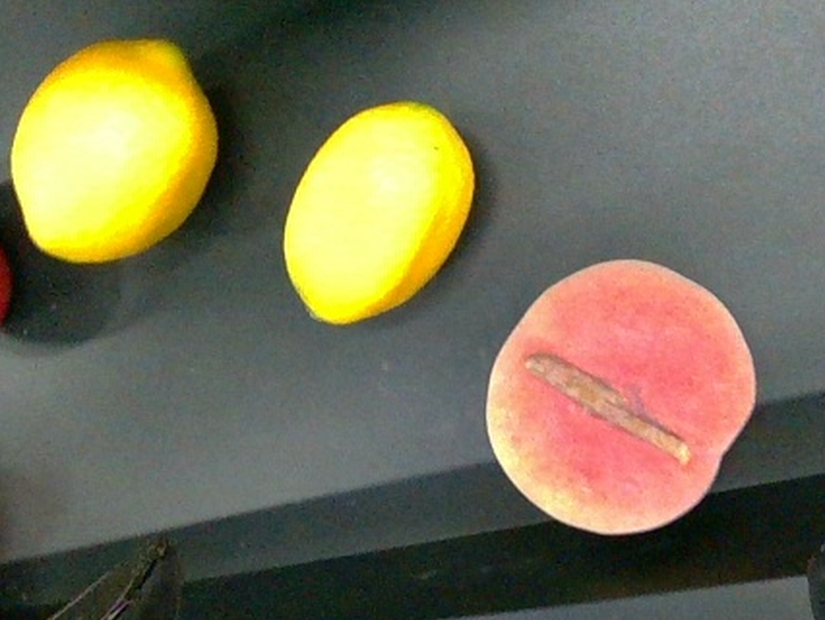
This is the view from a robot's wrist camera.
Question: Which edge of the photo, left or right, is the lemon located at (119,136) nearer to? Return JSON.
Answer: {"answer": "left"}

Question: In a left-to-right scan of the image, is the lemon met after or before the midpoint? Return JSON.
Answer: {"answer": "before"}

